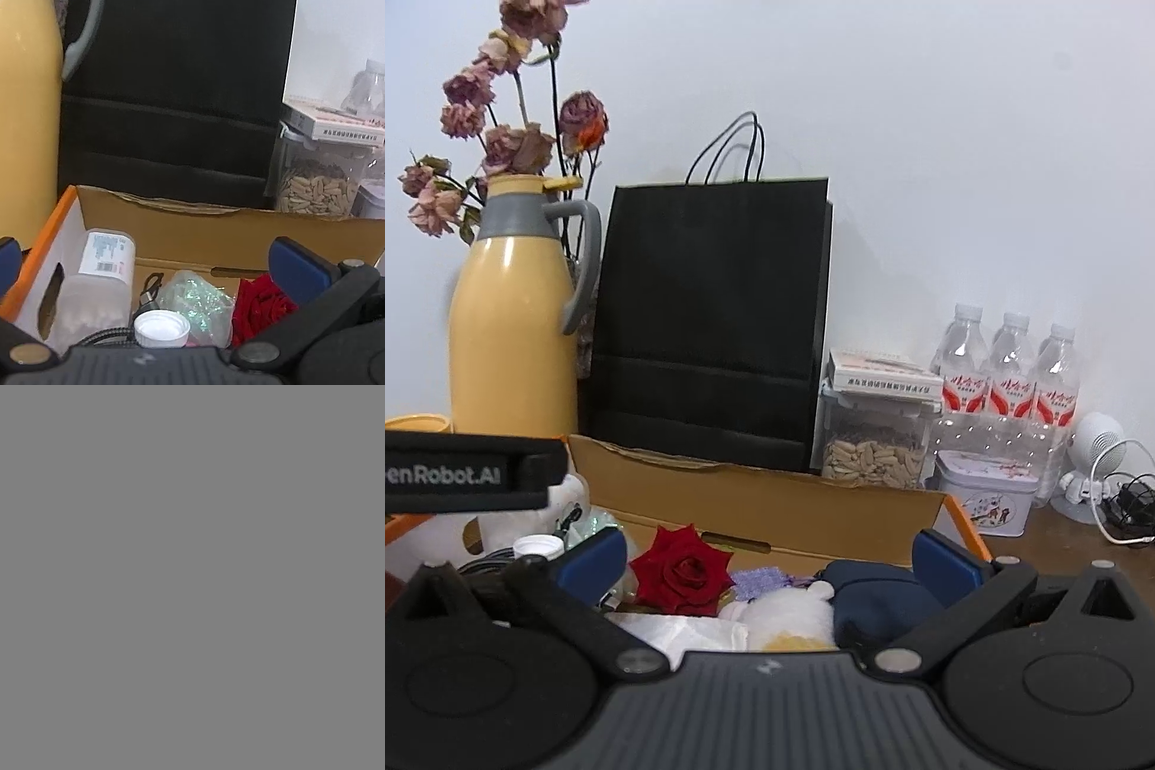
farther from viewpoint the open cardboard box @ (231, 229) vs the white cap @ (161, 327) = open cardboard box
greater camera distance (the black paper bag @ (179, 68), point (295, 96)) = point (295, 96)
the glittery packet @ (197, 299) vs point (42, 158) nearer camera = glittery packet @ (197, 299)
Distance (the white cap @ (161, 327), point (102, 202)) (cm) = 15
proximity winner point (102, 202) vs point (107, 294) = point (107, 294)
point (39, 309) depth (from camera) (cm) = 21
point (229, 90) depth from viewpoint (cm) = 42
